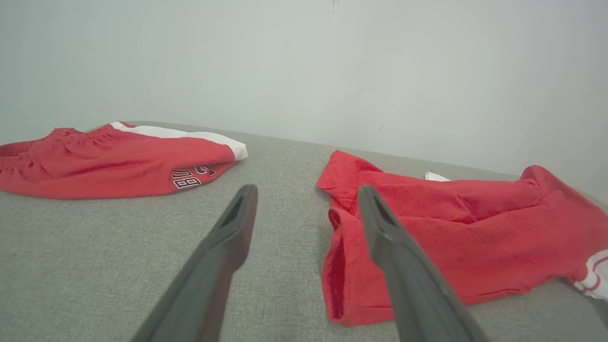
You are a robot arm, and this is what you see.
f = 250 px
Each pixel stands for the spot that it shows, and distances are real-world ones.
I want to know how far the spot at (496,91) is from the spot at (529,264).
55.4 centimetres.
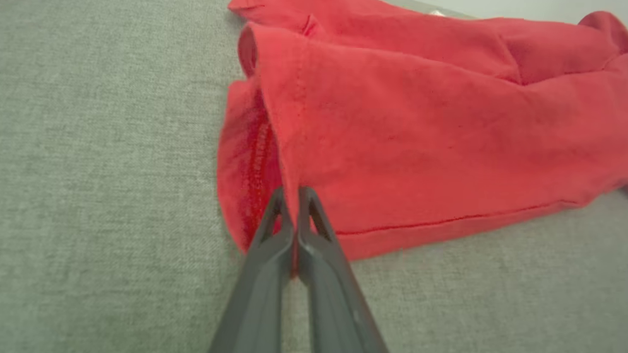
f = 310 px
I want to know how far the spot at (324,164) is from the spot at (349,60).
4.3 centimetres.
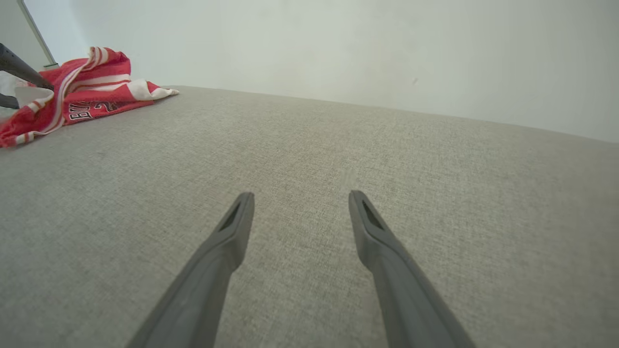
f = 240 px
I want to know how far the spot at (69,149) is from the spot at (110,185).
12.2 centimetres.
